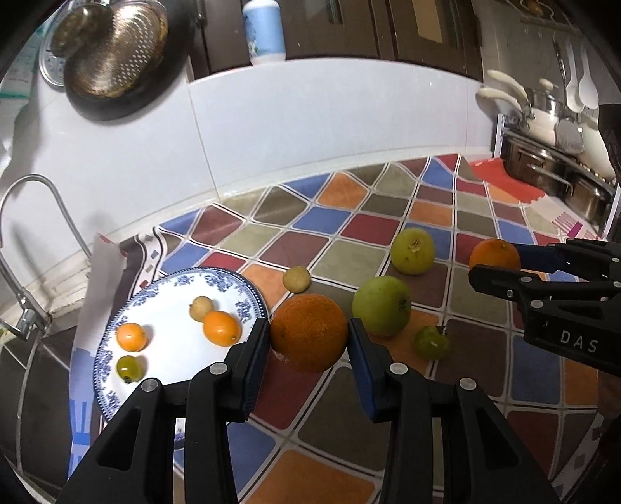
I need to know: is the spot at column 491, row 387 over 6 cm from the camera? yes
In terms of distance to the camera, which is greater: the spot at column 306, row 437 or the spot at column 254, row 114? spot at column 254, row 114
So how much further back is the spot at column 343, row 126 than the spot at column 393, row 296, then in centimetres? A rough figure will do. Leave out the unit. 19
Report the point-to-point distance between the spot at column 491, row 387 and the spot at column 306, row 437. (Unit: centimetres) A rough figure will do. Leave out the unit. 15
